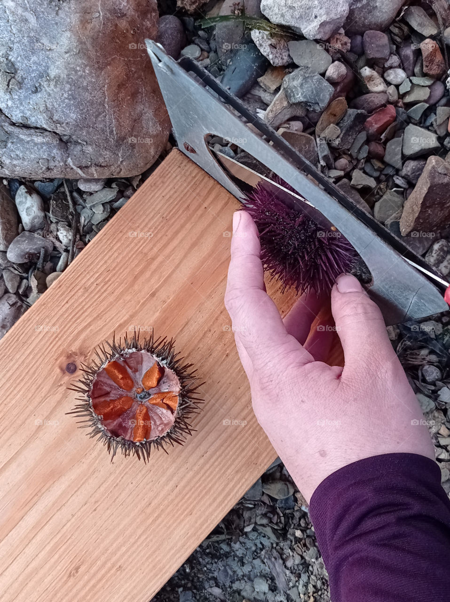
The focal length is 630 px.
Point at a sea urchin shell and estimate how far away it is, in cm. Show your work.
Location: (138, 396)
Edge pixels: (78, 399), (195, 393)
Apparent span = sqrt((195 - 78)^2 + (399 - 393)^2) = 117 px
Actual span ≈ 7.7 cm
Depth = focal length * actual span / apparent span = 630 * 7.7 / 117 = 41.5 cm
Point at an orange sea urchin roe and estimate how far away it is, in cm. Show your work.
Location: (114, 407)
Edge pixels: (96, 414), (132, 401)
Apparent span = sqrt((132 - 96)^2 + (414 - 401)^2) = 38 px
Actual span ≈ 2.6 cm
Depth = focal length * actual span / apparent span = 630 * 2.6 / 38 = 43.1 cm
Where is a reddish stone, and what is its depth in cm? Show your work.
Location: (432, 59)
Edge pixels: (427, 38), (438, 79)
Apparent span = sqrt((438 - 427)^2 + (79 - 38)^2) = 42 px
Actual span ≈ 3.2 cm
Depth = focal length * actual span / apparent span = 630 * 3.2 / 42 = 48.0 cm
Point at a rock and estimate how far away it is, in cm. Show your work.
Location: (243, 69)
Edge pixels: (231, 92), (256, 47)
Apparent span = sqrt((256 - 231)^2 + (92 - 47)^2) = 51 px
Actual span ≈ 4.0 cm
Depth = focal length * actual span / apparent span = 630 * 4.0 / 51 = 49.4 cm
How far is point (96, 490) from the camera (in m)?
0.420
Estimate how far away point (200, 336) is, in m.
0.430
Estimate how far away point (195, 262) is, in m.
0.434
